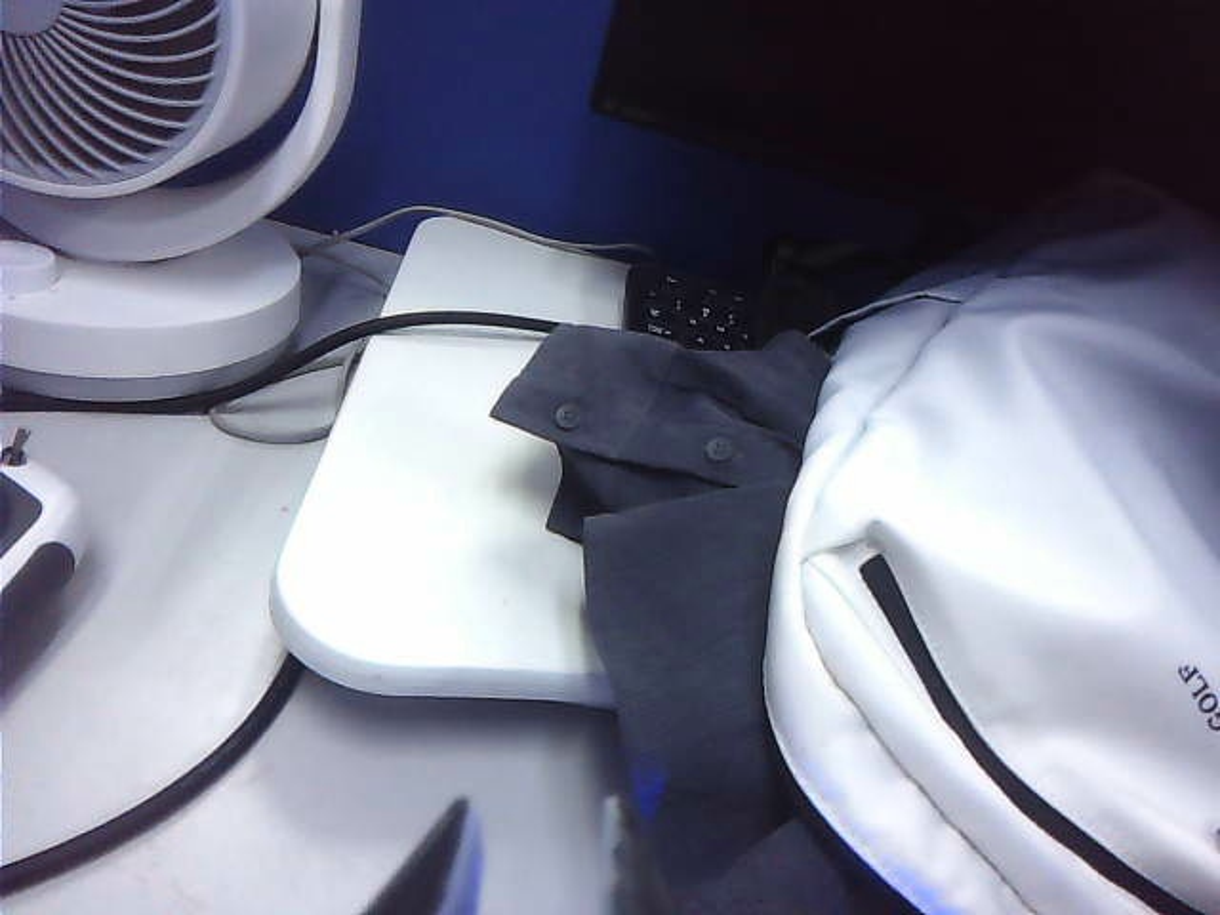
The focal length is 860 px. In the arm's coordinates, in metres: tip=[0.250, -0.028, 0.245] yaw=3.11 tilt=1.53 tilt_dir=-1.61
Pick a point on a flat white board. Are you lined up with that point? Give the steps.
Flat white board: pixel (422, 553)
Spot straight below the gripper: below the picture
Gap right in the picture ≈ -0.041 m
Gap up in the picture ≈ 0.227 m
Picture right, in the arm's axes = (cos(yaw), sin(yaw)) = (cos(3.11), sin(3.11)) = (-1.000, 0.032)
Picture up, in the arm's axes = (-sin(yaw), cos(yaw)) = (-0.032, -1.000)
Move = gap right · picture right + gap up · picture up = -0.041 · (-1.000, 0.032) + 0.227 · (-0.032, -1.000) = (0.034, -0.228) m
Goal = tip + move = (0.250, -0.028) + (0.034, -0.228) = (0.284, -0.256) m
Distance to move = √(0.034² + (-0.228)²) = 0.231 m
Lined up (within 0.02 m)? 0.231 ≥ 0.02, so no
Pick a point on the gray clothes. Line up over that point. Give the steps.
Gray clothes: pixel (668, 553)
Spot straight below the gripper: below the picture
Gap right in the picture ≈ 0.048 m
Gap up in the picture ≈ 0.183 m
Picture right, in the arm's axes = (cos(yaw), sin(yaw)) = (cos(3.11), sin(3.11)) = (-1.000, 0.032)
Picture up, in the arm's axes = (-sin(yaw), cos(yaw)) = (-0.032, -1.000)
Move = gap right · picture right + gap up · picture up = 0.048 · (-1.000, 0.032) + 0.183 · (-0.032, -1.000) = (-0.054, -0.181) m
Goal = tip + move = (0.250, -0.028) + (-0.054, -0.181) = (0.196, -0.209) m
Distance to move = √((-0.054)² + (-0.181)²) = 0.189 m
Lined up already (within 0.02 m)? 0.189 ≥ 0.02, so no
